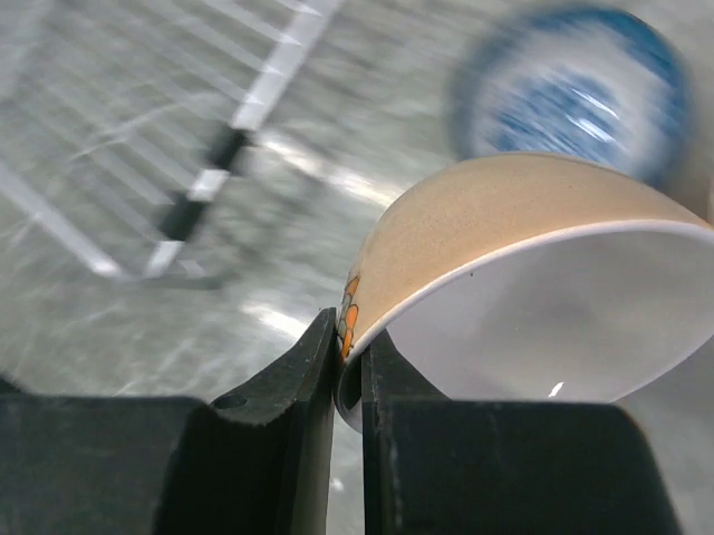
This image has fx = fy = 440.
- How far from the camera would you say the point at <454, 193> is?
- 0.114 m
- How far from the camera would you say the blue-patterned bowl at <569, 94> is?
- 0.275 m
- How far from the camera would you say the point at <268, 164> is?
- 0.344 m
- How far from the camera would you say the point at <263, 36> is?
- 0.350 m
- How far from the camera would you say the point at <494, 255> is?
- 0.091 m
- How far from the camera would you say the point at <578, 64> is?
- 0.264 m
